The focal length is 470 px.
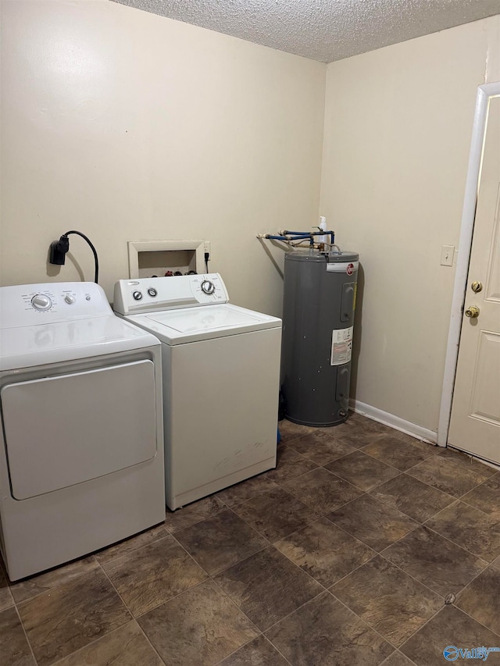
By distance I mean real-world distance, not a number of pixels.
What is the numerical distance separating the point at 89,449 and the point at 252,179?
1895 mm

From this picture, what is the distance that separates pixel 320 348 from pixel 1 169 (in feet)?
6.29

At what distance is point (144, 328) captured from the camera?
215 centimetres

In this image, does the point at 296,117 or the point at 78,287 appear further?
the point at 296,117

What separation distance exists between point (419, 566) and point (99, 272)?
198cm

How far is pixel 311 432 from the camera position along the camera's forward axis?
296cm

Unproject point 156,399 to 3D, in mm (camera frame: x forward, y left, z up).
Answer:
(1950, 388, -276)

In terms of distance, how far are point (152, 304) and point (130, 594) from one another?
1.34 metres

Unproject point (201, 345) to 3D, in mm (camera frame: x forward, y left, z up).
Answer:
(2070, 212, -55)

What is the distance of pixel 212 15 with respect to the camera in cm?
232

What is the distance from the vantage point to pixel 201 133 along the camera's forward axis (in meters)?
2.63

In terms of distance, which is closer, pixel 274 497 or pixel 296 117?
pixel 274 497

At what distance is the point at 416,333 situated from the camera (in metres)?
2.84

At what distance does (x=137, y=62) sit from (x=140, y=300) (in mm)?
1179

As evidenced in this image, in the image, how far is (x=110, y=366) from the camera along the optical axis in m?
1.80

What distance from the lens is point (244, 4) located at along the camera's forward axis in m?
2.19

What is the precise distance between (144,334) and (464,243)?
176cm

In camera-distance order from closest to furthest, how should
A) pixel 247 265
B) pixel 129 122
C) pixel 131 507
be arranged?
1. pixel 131 507
2. pixel 129 122
3. pixel 247 265

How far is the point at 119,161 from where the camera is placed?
7.77 ft

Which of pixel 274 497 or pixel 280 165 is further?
pixel 280 165

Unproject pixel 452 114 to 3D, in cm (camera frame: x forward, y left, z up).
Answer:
(249, -108, 116)

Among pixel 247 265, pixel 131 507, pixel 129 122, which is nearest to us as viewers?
pixel 131 507

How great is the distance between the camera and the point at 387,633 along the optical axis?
1.54 m
